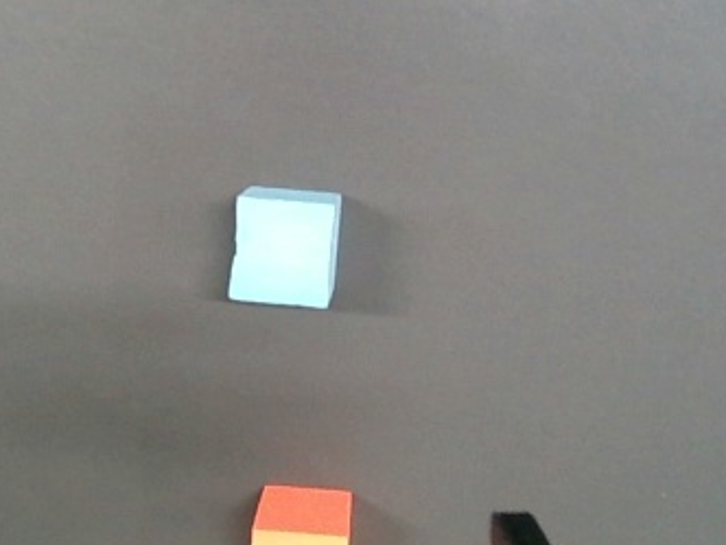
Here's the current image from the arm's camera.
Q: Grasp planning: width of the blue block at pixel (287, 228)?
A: about 2.2 inches
